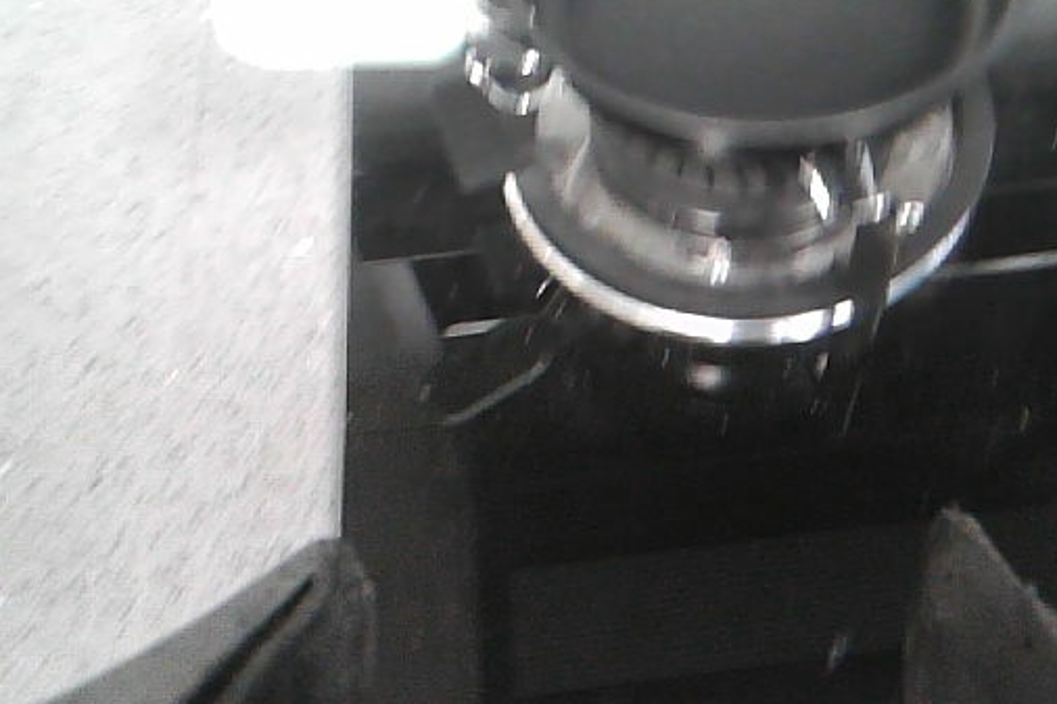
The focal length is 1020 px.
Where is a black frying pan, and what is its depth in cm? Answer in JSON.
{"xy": [717, 40], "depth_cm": 31.5}
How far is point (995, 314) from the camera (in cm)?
35.0
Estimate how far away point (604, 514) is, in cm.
32.1
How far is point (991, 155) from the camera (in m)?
0.37
